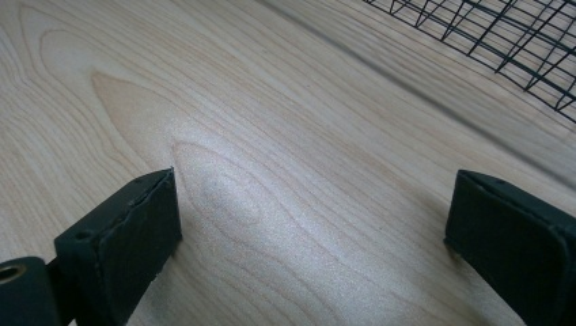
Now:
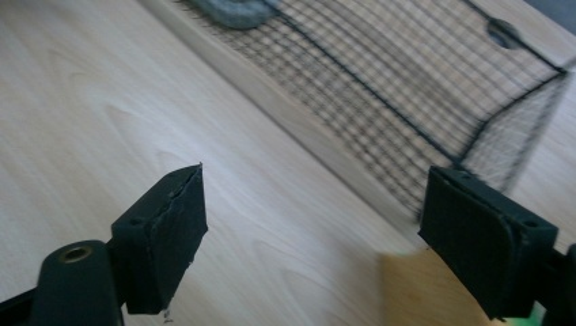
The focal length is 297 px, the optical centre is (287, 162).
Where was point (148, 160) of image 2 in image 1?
[153, 159]
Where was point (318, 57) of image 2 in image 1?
out of view
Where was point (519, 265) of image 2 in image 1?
on the gripper
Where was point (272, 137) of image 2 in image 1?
[389, 103]
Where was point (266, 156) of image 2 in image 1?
[385, 139]
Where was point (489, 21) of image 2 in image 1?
out of view
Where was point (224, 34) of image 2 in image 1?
out of view
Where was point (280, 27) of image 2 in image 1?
out of view
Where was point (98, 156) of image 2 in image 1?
[64, 156]
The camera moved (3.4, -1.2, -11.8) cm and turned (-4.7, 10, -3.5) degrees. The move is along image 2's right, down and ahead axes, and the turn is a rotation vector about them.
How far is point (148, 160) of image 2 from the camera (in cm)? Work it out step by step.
Match in image 1: (153, 159)
Lens distortion: small
Corrected for the turn = (153, 159) rotated by (4.7, -10, 3.5) degrees = (85, 122)
Disparity in x = 85 − 148 = -63 px
Pixels from centre = 85 − 287 = -202 px
Depth = (focal length × move right − pixels from centre × move ahead) ÷ disparity = (297 × 3.4 − (-202) × (-11.8)) ÷ (-63) = (1009.8 − 2383.6) ÷ (-63) = -1373.8 ÷ (-63) = 21.8 cm
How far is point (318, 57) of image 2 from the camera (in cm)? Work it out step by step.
Match in image 1: out of view, so can't triangulate
Estimated depth ≈ 28.5 cm
